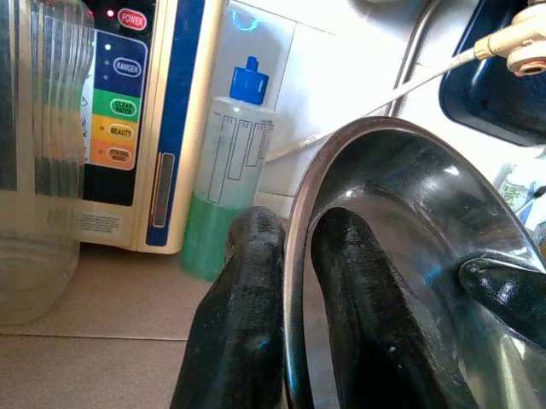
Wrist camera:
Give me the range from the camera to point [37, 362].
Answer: about 21.1 centimeters
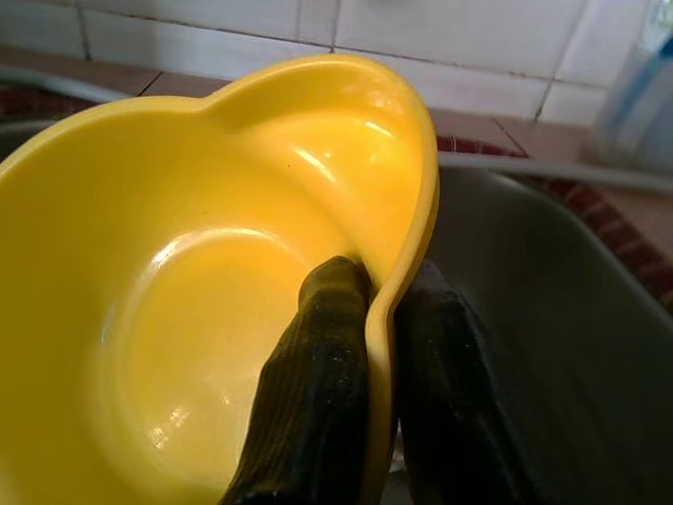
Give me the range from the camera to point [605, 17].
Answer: about 32.2 centimeters
